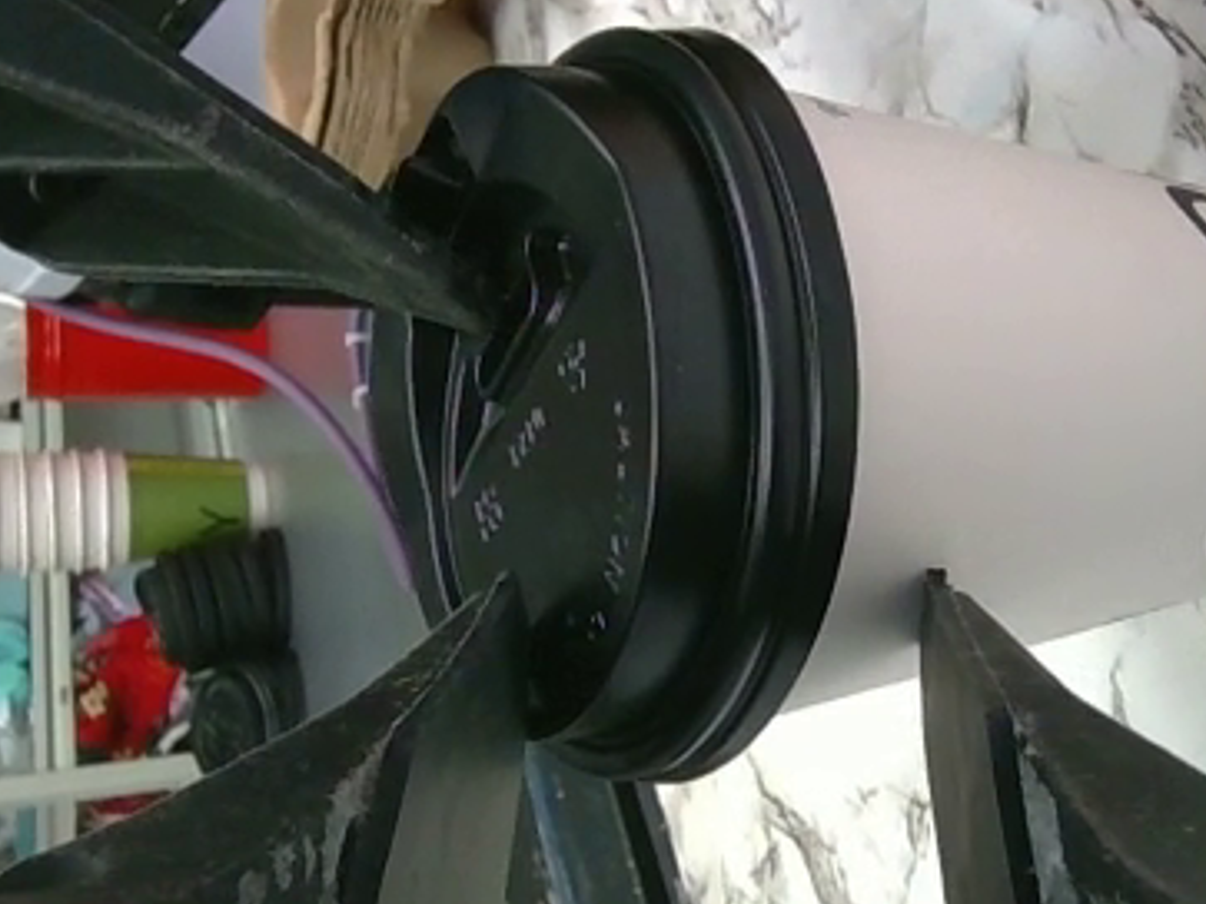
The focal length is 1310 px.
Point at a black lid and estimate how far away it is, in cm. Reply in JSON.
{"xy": [642, 447], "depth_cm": 12.4}
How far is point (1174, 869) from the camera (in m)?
0.073
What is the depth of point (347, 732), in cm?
10.4
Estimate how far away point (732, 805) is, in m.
0.367
